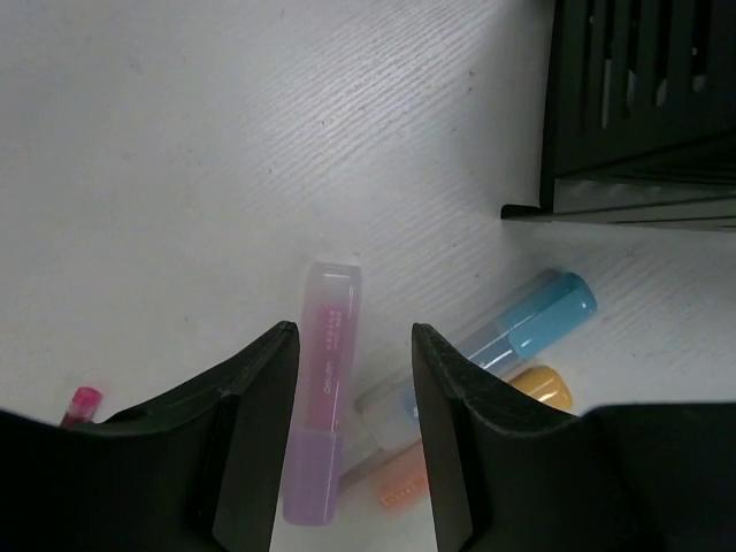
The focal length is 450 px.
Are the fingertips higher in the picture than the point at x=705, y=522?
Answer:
Yes.
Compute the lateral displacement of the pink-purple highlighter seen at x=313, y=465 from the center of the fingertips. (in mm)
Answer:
Left by 20 mm.
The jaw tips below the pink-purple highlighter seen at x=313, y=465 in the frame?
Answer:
No.
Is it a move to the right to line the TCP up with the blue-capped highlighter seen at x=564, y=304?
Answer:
Yes.
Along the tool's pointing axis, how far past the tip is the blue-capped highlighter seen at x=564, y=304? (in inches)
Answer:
1.3 in.
